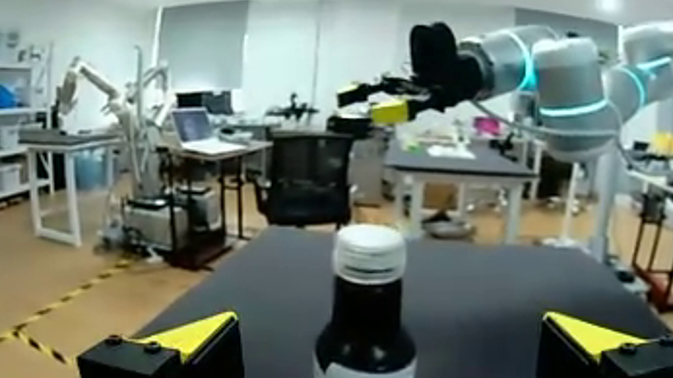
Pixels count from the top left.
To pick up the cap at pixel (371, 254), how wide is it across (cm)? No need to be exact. Best guess: 4 centimeters.
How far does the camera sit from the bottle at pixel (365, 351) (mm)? That's 207 millimeters.
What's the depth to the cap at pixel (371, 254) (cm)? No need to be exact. I'd say 21 centimeters.
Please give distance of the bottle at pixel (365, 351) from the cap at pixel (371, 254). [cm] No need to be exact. I get 5 centimeters.
